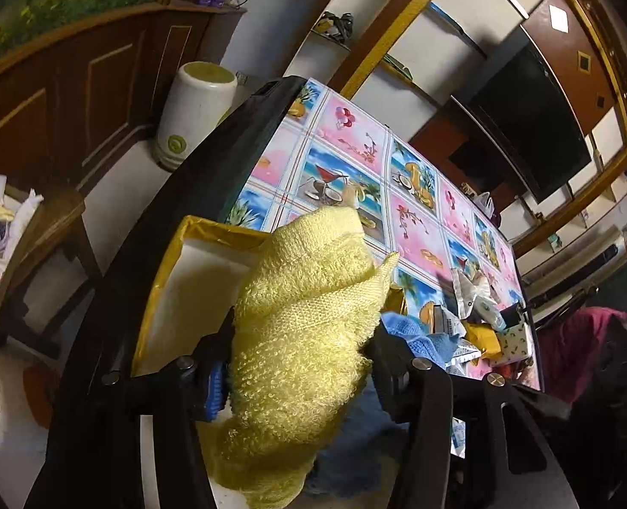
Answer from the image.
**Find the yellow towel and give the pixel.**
(306, 313)

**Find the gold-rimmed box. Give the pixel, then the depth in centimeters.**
(204, 228), 15 cm

